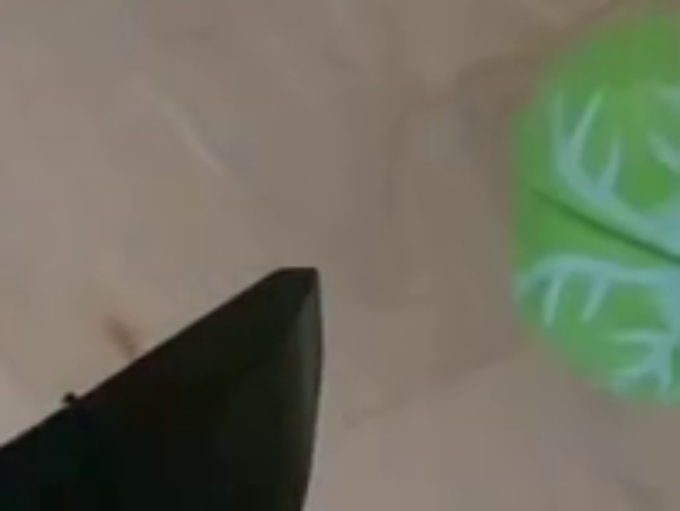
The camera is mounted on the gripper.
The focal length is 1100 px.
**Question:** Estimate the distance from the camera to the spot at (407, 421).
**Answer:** roughly 8 in

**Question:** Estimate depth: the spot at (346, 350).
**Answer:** roughly 8 in

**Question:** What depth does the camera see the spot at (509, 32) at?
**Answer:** roughly 6 in

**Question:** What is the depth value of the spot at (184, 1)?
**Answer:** roughly 7 in

